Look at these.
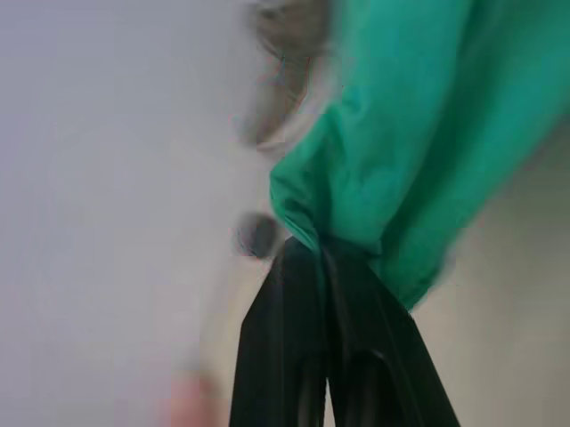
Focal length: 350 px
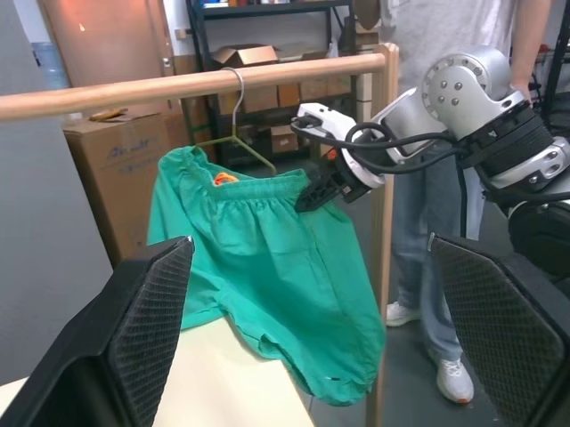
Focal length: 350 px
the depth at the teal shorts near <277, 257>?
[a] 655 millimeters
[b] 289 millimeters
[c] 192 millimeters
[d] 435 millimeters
[d] 435 millimeters

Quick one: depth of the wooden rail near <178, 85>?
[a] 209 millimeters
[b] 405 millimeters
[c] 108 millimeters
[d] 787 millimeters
[b] 405 millimeters

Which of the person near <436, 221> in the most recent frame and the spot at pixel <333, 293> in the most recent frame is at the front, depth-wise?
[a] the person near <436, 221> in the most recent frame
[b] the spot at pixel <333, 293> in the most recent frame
[b] the spot at pixel <333, 293> in the most recent frame

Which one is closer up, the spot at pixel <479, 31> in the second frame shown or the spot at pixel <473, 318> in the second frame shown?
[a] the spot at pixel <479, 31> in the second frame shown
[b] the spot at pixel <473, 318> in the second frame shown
[b] the spot at pixel <473, 318> in the second frame shown

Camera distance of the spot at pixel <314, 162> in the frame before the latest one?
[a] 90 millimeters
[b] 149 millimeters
[a] 90 millimeters

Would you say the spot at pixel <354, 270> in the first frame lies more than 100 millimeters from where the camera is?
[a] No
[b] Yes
[a] No

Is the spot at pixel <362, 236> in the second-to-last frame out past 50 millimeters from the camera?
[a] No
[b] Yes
[b] Yes

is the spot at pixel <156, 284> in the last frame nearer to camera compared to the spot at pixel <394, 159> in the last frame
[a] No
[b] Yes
[b] Yes

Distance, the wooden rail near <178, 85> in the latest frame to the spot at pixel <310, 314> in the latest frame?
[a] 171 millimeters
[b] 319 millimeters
[b] 319 millimeters

